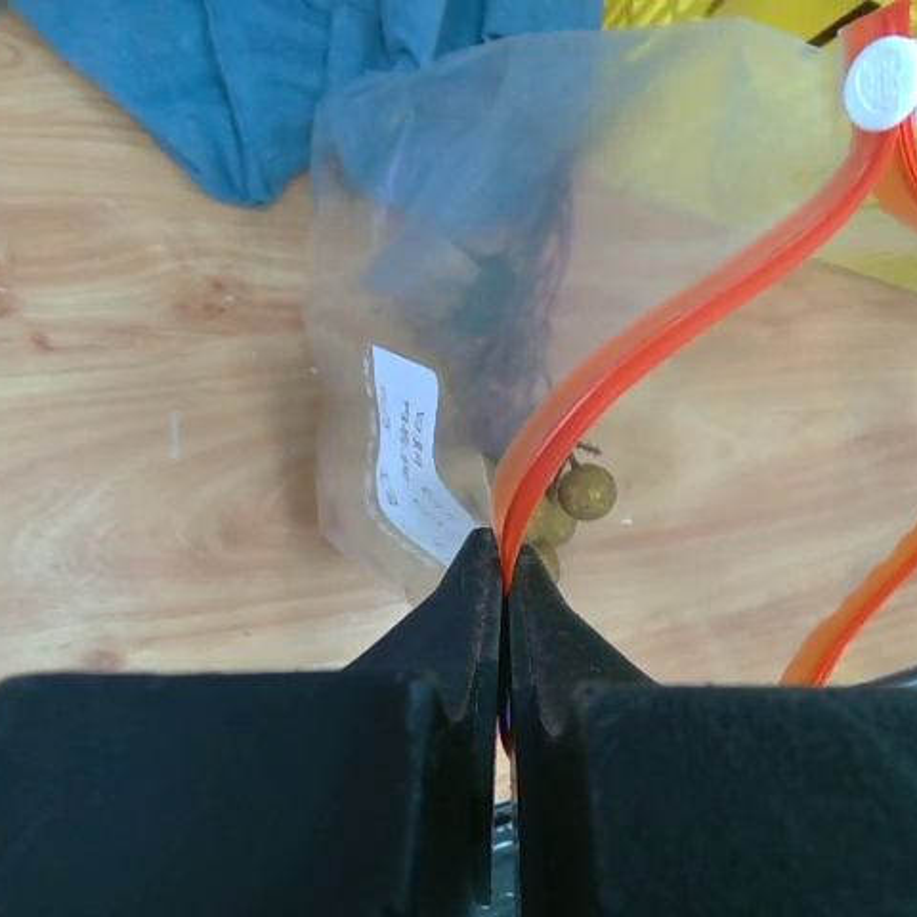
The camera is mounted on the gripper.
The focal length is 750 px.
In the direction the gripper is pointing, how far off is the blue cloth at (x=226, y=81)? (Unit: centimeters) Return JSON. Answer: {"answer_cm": 25.2}
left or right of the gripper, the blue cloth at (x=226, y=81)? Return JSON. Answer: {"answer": "left"}
